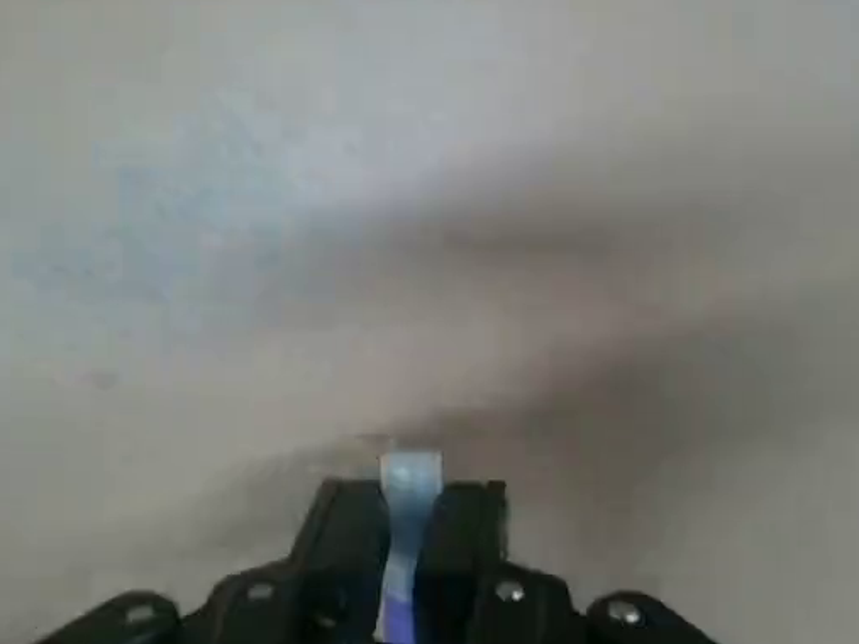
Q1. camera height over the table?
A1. The lens's height over the table is 19.8 cm.

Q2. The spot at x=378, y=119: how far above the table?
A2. The spot at x=378, y=119 is 0.0 cm above the table.

